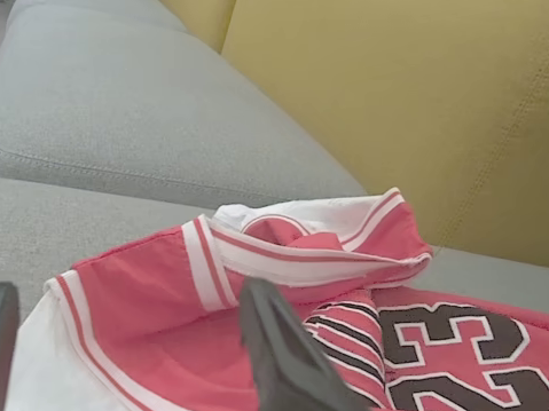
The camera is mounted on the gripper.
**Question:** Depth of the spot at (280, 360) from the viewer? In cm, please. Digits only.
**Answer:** 9

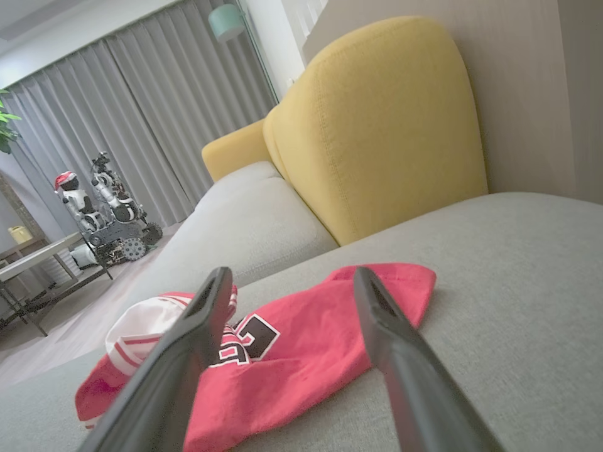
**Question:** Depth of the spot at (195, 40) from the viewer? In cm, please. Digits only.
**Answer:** 335

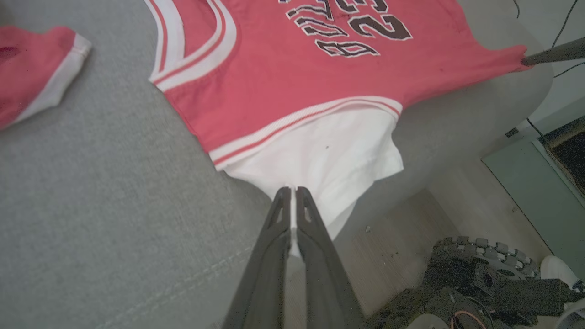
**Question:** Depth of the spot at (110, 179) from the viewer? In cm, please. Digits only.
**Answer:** 15

